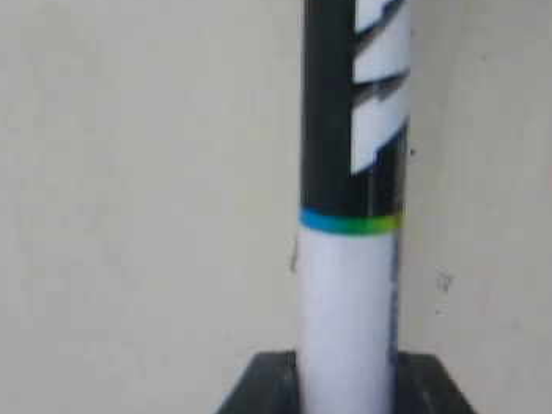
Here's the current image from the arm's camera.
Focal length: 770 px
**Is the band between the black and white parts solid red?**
No, it's blue, green and yellow.

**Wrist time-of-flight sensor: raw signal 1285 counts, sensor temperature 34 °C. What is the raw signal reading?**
The raw signal reading is 1285 counts.

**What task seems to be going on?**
The gripper seems to be holding or picking up a marker-like stick.

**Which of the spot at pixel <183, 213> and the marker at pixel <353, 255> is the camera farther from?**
the spot at pixel <183, 213>

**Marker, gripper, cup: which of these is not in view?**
Cup

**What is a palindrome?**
A palindrome is a word or phrase that reads the same forwards and backwards.

